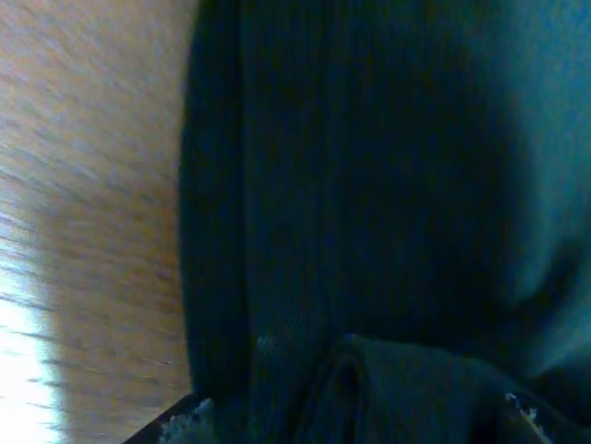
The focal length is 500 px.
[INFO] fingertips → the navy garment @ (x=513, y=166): 0.067 metres
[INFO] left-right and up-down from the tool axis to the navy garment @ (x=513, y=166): 0.037 metres to the right, 0.037 metres up
